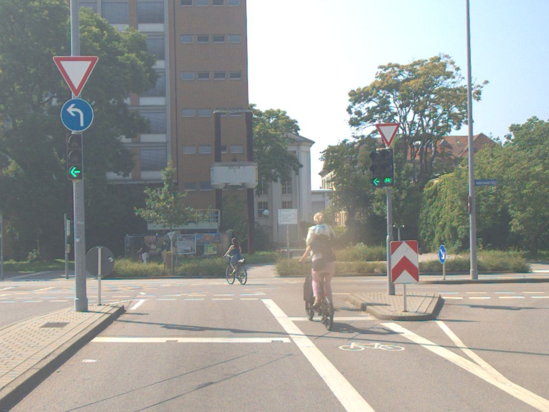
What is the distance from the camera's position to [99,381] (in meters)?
8.00

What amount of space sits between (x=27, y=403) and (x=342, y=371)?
3.48 metres

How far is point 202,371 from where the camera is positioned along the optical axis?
865cm

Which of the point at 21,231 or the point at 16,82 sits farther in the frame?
the point at 21,231

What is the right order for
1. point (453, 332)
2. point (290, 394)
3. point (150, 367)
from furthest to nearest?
point (453, 332) > point (150, 367) > point (290, 394)

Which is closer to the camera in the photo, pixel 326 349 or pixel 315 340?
pixel 326 349

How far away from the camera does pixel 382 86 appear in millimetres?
67834

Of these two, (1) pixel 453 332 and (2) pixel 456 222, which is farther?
(2) pixel 456 222

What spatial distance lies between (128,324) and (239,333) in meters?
2.15

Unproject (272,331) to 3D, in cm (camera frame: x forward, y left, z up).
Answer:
(1245, 3, -191)

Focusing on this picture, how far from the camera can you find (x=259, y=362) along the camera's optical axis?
939 cm

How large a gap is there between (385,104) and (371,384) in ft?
217

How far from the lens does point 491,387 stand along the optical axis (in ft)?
26.5

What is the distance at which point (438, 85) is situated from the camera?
71.1 meters

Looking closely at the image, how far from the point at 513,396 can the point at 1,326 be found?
897cm

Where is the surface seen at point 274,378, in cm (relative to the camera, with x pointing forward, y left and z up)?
(839, 0, -177)

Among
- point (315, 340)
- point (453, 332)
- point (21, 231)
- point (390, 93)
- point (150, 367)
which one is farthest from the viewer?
point (390, 93)

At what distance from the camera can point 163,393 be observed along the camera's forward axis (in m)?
7.46

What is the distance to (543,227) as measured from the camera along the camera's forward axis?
160 feet

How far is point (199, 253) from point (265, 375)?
145 ft

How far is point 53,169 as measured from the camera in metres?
53.3

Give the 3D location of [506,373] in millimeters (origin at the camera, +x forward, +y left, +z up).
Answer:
(8821, -2580, -1781)

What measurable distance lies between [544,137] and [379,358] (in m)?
39.6
